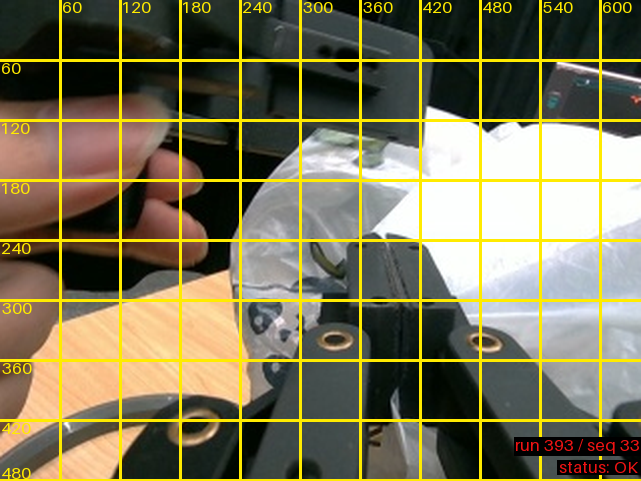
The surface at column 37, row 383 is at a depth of 15.6 inches.
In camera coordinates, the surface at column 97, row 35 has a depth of 2.7 inches.
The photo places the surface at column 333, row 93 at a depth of 3.0 inches.
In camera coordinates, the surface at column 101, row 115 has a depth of 3.5 inches.
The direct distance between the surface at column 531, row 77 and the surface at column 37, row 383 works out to 80.2 inches.
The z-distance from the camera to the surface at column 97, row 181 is 3.5 inches.
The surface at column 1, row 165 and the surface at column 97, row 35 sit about 1.2 inches from each other.
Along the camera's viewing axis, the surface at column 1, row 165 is 3.1 inches out.
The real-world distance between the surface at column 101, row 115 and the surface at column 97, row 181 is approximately 0.5 inches.
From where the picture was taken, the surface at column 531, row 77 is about 72.3 inches away.
